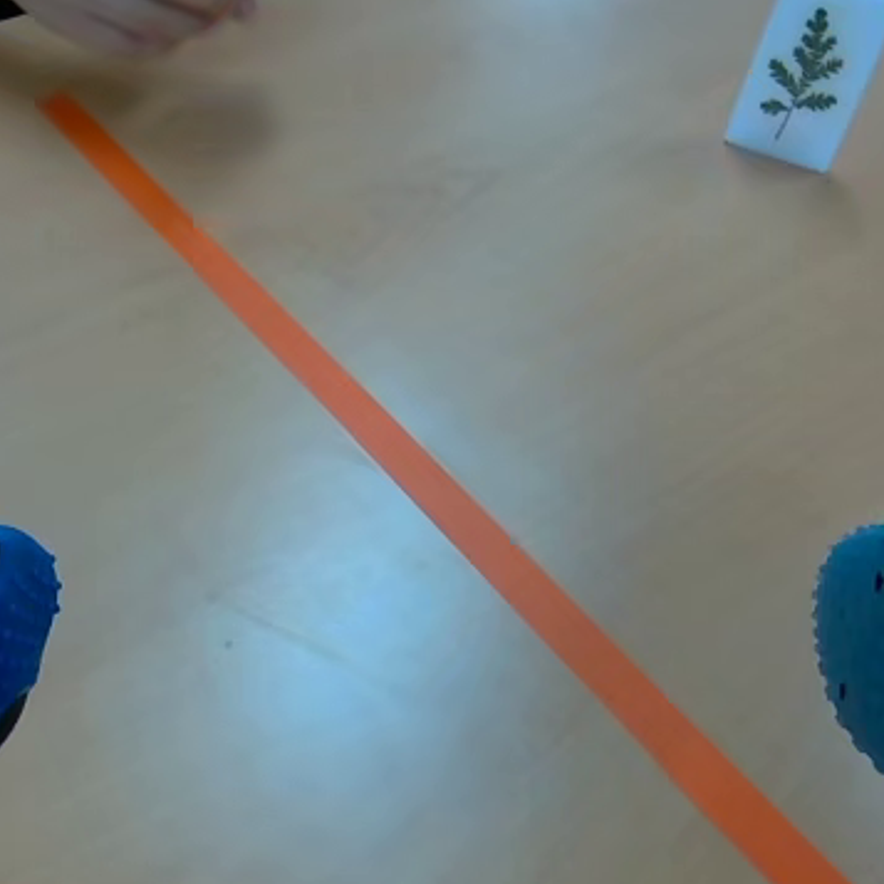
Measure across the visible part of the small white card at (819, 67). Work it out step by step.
Actual size ≈ 5.8 cm
Opposite edges: (759, 43), (867, 86)
Size in pixels = √((867 - 759)² + (86 - 43)²) = 116 px
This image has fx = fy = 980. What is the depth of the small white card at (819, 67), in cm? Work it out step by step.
Distance from the camera = focal length · actual size / size in pixels = 980 · 5.8 / 116 = 49.0 cm
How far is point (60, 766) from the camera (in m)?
0.312
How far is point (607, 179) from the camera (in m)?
0.511
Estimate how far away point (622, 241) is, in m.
0.480
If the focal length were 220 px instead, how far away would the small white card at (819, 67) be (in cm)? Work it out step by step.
Distance from the camera = focal length · actual size / size in pixels = 220 · 5.8 / 116 = 11.0 cm
